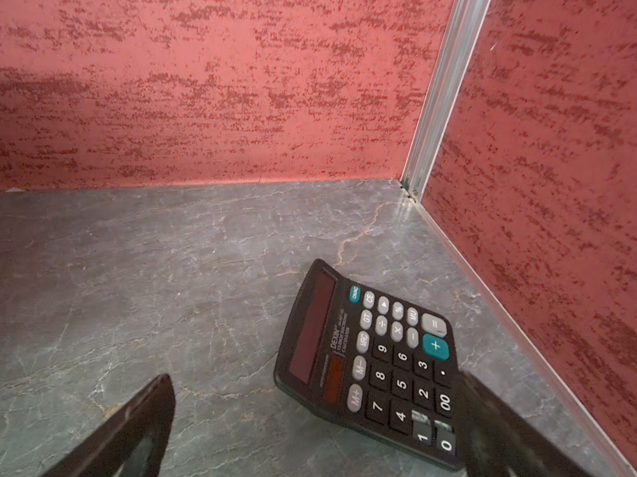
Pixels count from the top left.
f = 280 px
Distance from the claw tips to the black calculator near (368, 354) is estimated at 149 millimeters.
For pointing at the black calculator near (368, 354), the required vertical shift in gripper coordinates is down.
